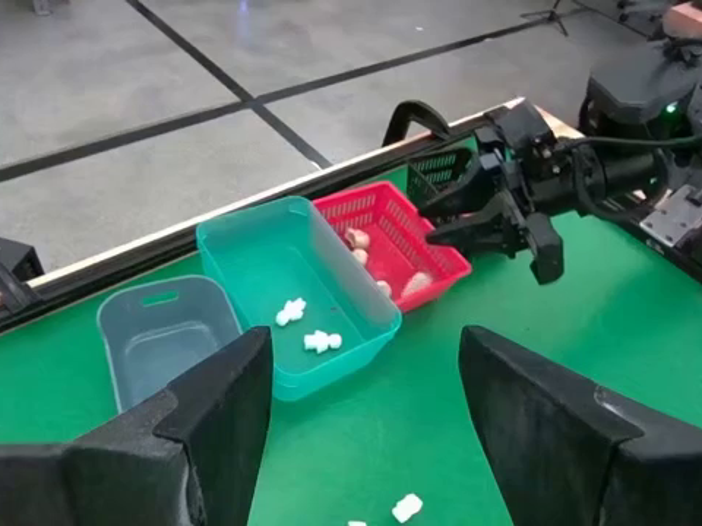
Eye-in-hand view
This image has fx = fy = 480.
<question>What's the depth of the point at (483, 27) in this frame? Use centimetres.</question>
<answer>367.1 cm.</answer>
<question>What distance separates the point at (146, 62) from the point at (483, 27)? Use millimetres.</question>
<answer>2554 mm.</answer>
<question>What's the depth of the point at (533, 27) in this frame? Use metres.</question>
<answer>3.832 m.</answer>
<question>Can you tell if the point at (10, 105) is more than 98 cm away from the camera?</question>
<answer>Yes.</answer>
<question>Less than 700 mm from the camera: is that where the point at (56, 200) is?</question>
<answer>No.</answer>
